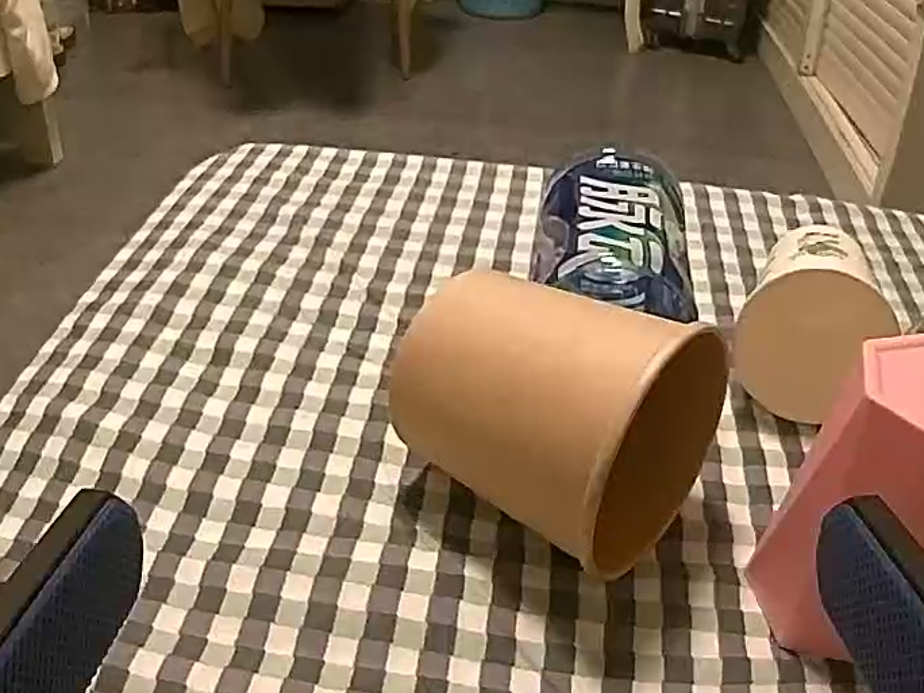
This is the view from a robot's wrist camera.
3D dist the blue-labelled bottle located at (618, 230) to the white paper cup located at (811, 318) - 9 cm.
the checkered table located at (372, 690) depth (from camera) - 22 cm.
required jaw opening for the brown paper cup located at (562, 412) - 7 cm.
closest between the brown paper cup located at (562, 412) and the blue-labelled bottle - The brown paper cup.
